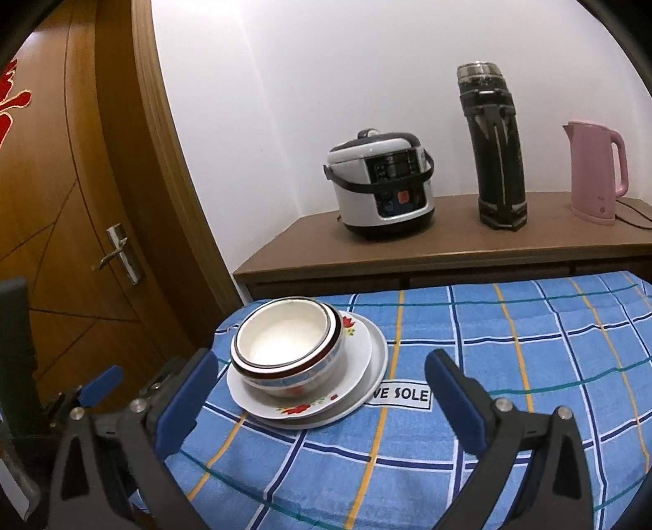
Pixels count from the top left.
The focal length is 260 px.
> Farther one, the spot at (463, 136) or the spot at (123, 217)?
The spot at (463, 136).
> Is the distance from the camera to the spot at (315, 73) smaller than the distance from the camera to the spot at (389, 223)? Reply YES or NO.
NO.
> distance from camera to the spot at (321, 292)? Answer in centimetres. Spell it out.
Fifty centimetres.
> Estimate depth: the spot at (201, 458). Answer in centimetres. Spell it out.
Twenty centimetres.
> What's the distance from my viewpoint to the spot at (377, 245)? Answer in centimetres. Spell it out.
Forty-nine centimetres.
